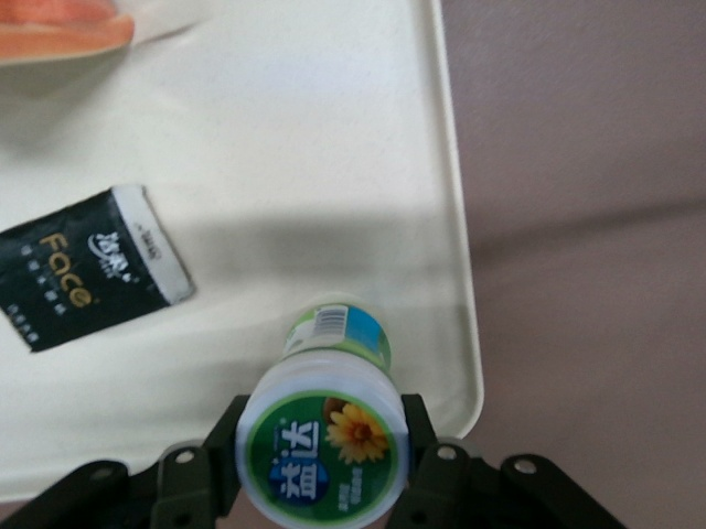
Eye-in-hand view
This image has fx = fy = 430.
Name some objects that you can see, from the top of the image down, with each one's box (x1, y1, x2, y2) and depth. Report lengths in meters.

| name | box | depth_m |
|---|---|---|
| white plastic tray | [0, 0, 482, 499] | 0.183 |
| black tissue packet | [0, 185, 193, 352] | 0.172 |

